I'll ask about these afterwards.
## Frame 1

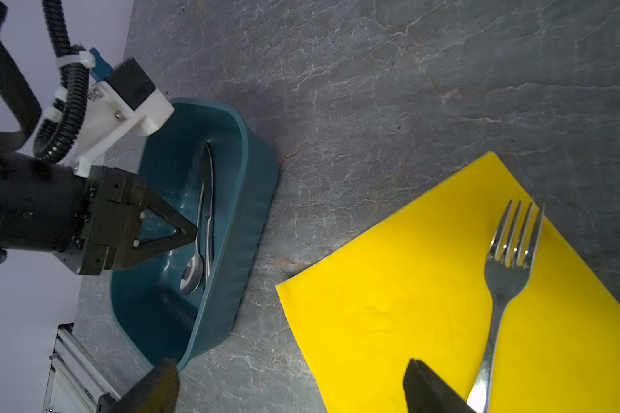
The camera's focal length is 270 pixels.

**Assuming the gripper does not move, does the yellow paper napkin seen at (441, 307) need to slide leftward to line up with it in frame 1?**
yep

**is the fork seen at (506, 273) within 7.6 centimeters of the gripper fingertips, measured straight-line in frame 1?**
nope

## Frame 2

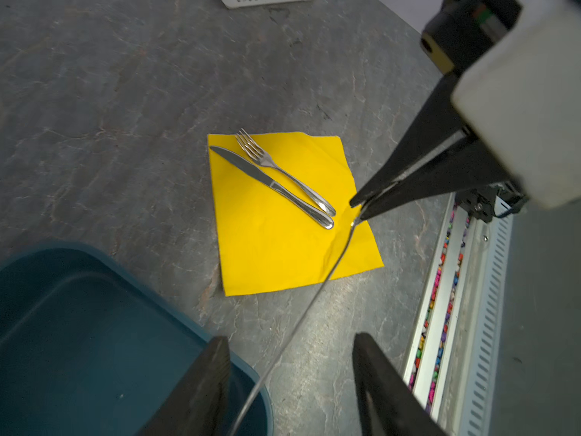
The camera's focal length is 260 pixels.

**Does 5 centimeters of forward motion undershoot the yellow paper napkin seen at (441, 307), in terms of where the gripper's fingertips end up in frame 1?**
yep

